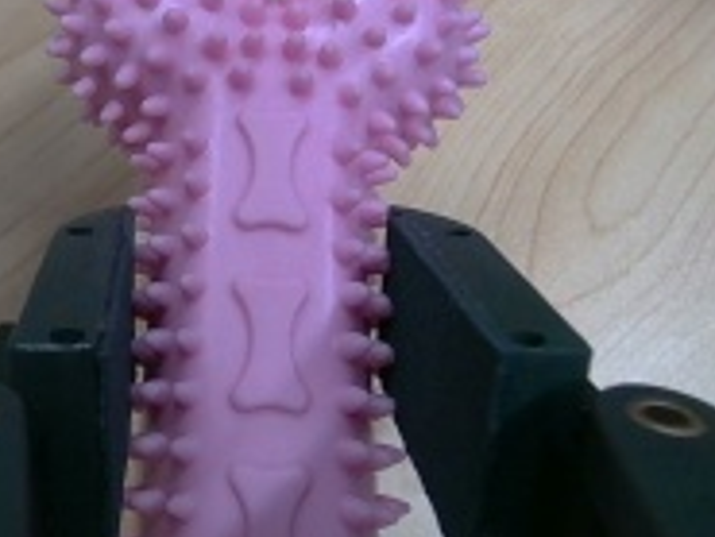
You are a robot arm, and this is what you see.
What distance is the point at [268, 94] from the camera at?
8.7 cm
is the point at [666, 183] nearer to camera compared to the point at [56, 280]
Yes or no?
no
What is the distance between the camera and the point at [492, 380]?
7.5 cm
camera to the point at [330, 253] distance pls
8.5 cm
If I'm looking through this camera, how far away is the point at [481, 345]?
7.7 cm
